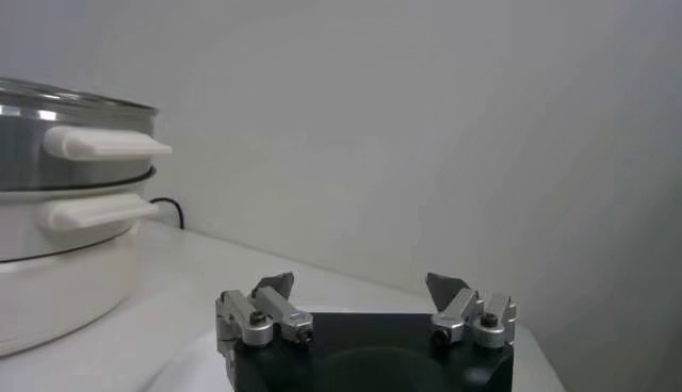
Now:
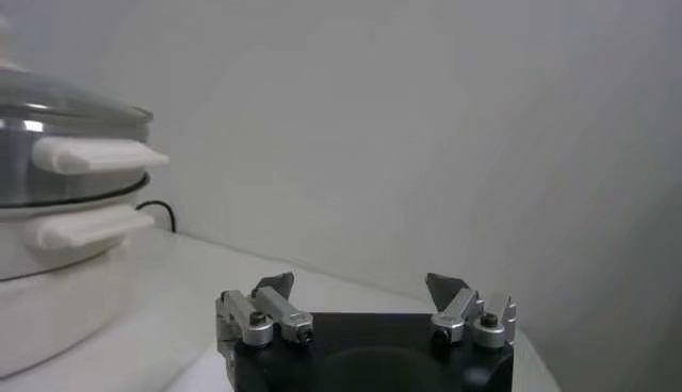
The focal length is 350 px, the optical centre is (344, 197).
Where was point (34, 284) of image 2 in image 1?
[45, 265]
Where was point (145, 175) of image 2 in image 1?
[151, 167]
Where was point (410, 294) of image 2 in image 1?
[415, 291]
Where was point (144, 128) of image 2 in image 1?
[150, 121]
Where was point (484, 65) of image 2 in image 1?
[483, 62]
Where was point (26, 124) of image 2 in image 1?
[40, 113]
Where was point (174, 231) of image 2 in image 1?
[182, 228]
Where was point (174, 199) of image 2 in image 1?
[181, 196]
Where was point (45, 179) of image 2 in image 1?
[56, 165]
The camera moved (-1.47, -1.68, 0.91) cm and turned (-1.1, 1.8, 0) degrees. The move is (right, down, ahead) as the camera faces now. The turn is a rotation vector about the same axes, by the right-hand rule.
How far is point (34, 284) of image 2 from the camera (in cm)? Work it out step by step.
In image 1: (45, 265)
Lens distortion: small
Corrected for the turn = (45, 265) rotated by (1.1, -1.8, 0) degrees = (27, 260)
Shift in y = 260 - 284 = -24 px
Pixels from centre = 260 - 197 = 63 px
Depth = (focal length * move down - pixels from centre * move ahead) / shift = (350 * (-1.68) - 63 * 0.91) / (-24) = (-588 - 57.33) / (-24) = -645.33 / (-24) = 26.9 cm
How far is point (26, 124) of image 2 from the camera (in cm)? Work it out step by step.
In image 1: (40, 113)
Lens distortion: small
Corrected for the turn = (40, 113) rotated by (1.1, -1.8, 0) degrees = (19, 103)
Shift in y = 103 - 124 = -21 px
Pixels from centre = 103 - 197 = -94 px
Depth = (focal length * move down - pixels from centre * move ahead) / shift = (350 * (-1.68) - (-94) * 0.91) / (-21) = (-588 - (-85.54)) / (-21) = -502.46 / (-21) = 23.9 cm
